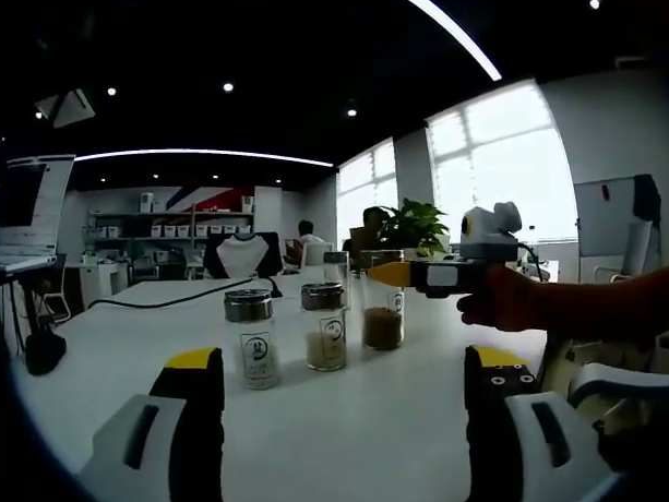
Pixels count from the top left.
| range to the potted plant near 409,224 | 96.6 cm |
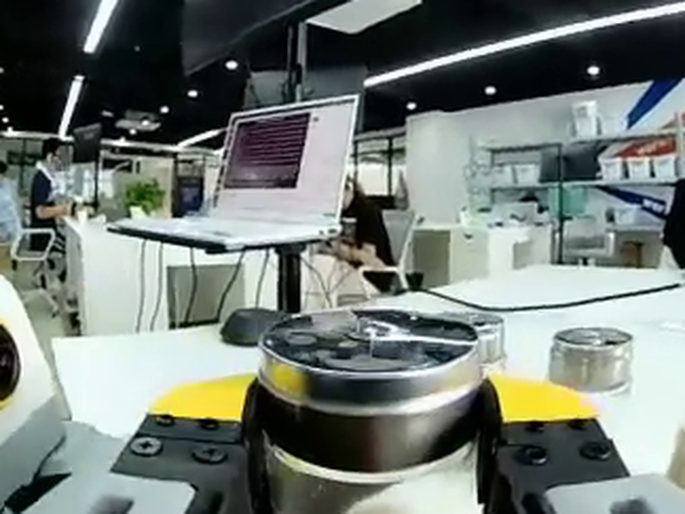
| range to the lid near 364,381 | 8.1 cm |
